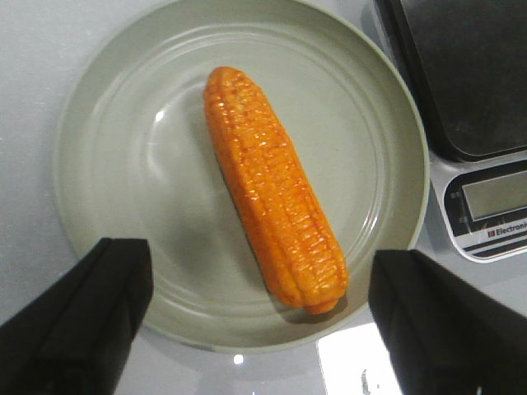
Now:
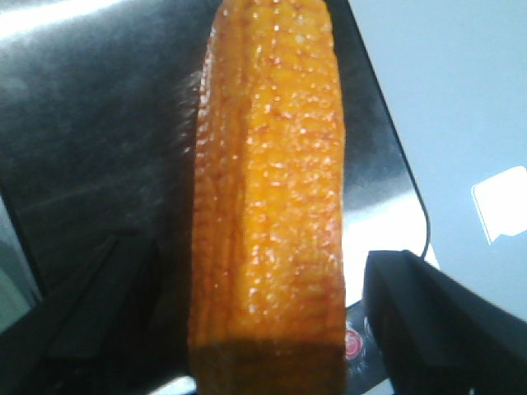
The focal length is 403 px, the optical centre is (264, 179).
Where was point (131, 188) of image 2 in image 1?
[462, 43]
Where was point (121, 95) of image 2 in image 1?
out of view
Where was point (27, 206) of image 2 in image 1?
[417, 41]
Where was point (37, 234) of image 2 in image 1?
[421, 55]
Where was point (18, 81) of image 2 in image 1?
out of view
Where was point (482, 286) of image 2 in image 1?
out of view
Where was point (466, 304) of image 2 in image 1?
on the gripper
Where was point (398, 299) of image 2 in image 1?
on the gripper
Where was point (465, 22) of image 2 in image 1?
out of view
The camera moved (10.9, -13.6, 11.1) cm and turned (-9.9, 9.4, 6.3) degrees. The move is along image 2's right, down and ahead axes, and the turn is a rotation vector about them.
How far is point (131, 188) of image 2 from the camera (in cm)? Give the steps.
Match in image 1: (462, 43)
Lens distortion: small
Without the rotation = (462, 43) rotated by (9.9, -9.4, -6.3) degrees = (378, -47)
Parallax in x = 378 - 131 = 247 px
Pixels from centre = 378 - 264 = 114 px
Depth = (focal length * move right - pixels from centre * move ahead) / parallax = (403 * 10.9 - 114 * 11.1) / 247 = (4392.7 - 1265.4) / 247 = 3127.3 / 247 = 12.7 cm
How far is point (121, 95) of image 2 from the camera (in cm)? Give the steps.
Match in image 1: out of view, so can't triangulate
Estimated depth: about 13.0 cm
